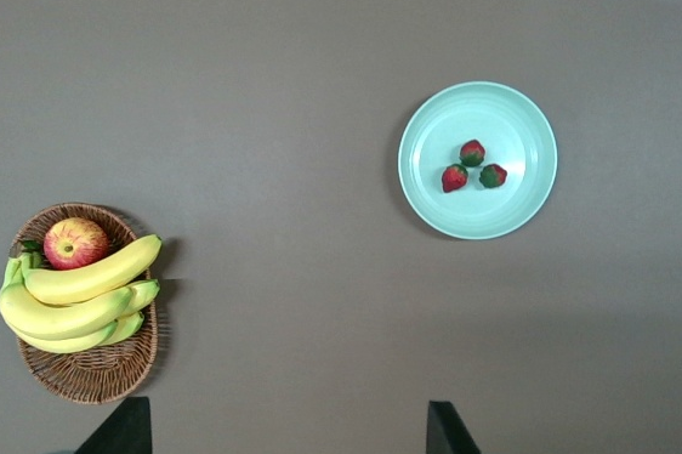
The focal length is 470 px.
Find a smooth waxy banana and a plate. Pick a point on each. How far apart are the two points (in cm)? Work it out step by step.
Smooth waxy banana: at (55, 287), depth ≈ 57.4 cm
Plate: at (492, 113), depth ≈ 60.8 cm
Difference in the image plane ≈ 59.2 cm
Depth difference = 60.8 - 57.4 = 3.4 cm
Total distance = √(difference in the image plane² + depth difference²) = √(59.2² + 3.4²) = 59.3 cm
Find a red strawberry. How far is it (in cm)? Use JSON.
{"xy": [454, 177], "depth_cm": 59.1}
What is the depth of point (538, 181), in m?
0.600
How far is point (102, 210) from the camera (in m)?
0.624
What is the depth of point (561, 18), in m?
0.598
